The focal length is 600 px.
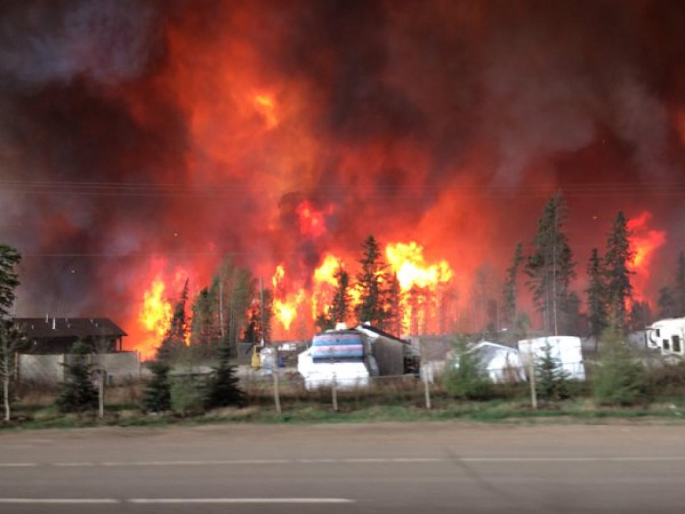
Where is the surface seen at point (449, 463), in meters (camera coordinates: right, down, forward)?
(1.90, 3.66, 10.62)

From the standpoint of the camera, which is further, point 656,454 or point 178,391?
point 178,391

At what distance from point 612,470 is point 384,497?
13.7 feet

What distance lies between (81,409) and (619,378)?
1752 cm

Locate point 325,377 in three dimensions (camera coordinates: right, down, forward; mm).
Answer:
(-661, 4664, 23141)

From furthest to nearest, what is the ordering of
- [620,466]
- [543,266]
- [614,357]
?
[543,266], [614,357], [620,466]

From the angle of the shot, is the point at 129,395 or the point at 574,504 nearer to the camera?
the point at 574,504

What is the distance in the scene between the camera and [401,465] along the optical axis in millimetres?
10523

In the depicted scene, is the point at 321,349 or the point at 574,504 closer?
the point at 574,504

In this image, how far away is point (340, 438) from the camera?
14.5 meters

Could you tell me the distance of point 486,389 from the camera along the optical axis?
66.4 feet

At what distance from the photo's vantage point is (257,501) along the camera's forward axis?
26.3ft

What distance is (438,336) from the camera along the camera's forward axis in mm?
57281

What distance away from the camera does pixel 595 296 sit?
235 ft

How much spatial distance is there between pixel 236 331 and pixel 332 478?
225 feet

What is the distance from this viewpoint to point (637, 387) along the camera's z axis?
18734mm

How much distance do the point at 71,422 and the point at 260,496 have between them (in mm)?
13000

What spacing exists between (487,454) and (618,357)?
9.46 m

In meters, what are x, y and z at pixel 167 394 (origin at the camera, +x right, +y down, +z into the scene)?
(-5.84, 4.56, 19.97)

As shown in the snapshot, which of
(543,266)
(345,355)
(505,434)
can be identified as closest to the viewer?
(505,434)

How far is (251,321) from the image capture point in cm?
7919

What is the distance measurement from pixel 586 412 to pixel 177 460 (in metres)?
11.9

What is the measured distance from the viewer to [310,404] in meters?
20.4
